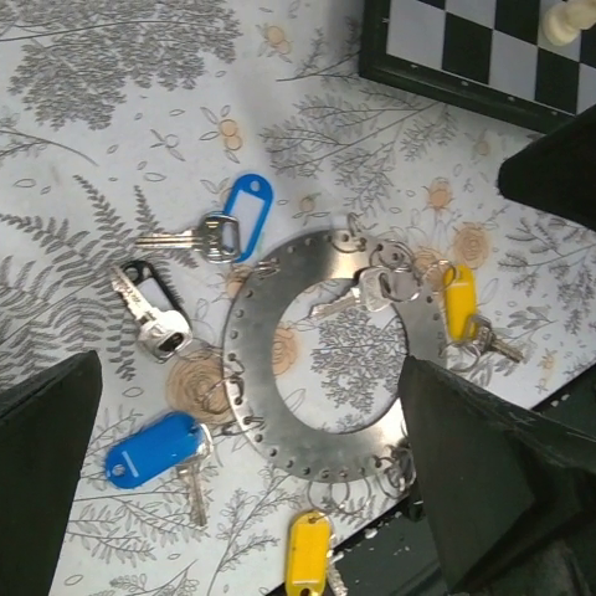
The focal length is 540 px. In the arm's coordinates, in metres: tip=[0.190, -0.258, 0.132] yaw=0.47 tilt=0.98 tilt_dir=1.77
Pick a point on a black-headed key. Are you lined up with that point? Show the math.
Black-headed key: pixel (144, 309)
Where the gripper would land if lowered vertically: (162, 354)
Error right in the picture ≈ -0.009 m
Error up in the picture ≈ 0.022 m
Picture right, in the arm's axes = (cos(yaw), sin(yaw)) = (cos(0.47), sin(0.47)) = (0.892, 0.453)
Picture up, in the arm's axes = (-sin(yaw), cos(yaw)) = (-0.453, 0.892)
Move = error right × picture right + error up × picture up = -0.009 × (0.892, 0.453) + 0.022 × (-0.453, 0.892) = (-0.018, 0.016) m
Target = tip + move = (0.190, -0.258) + (-0.018, 0.016) = (0.172, -0.242) m
Distance to move = √((-0.018)² + 0.016²) = 0.024 m
Lined up (within 0.02 m)? 0.024 ≥ 0.02, so no
